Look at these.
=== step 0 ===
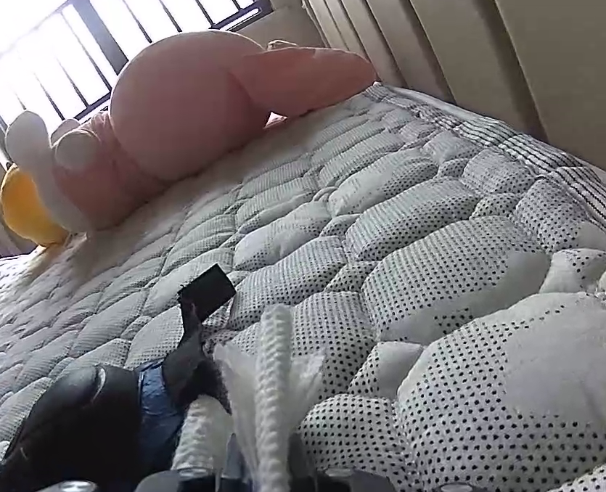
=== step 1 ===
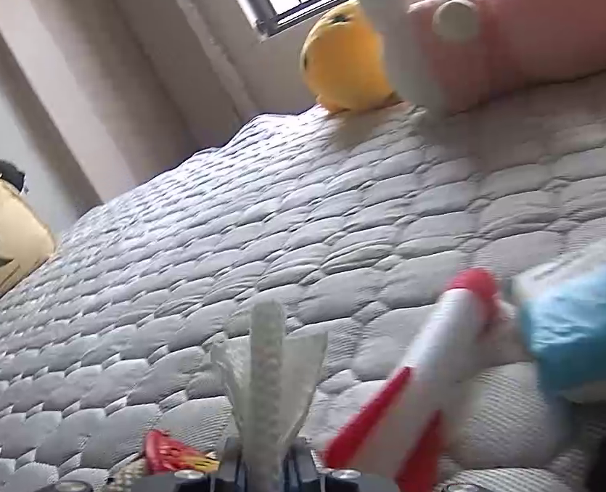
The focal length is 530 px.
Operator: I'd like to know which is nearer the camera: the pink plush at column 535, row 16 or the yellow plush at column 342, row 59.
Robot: The nearer one is the pink plush.
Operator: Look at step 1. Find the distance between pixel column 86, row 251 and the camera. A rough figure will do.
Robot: Roughly 116 cm.
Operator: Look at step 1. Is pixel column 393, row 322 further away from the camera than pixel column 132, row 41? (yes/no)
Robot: no
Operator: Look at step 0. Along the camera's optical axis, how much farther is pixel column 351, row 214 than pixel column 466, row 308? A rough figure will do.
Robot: I'd say 14 cm.
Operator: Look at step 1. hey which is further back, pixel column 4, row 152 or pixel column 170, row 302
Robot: It would be pixel column 4, row 152.
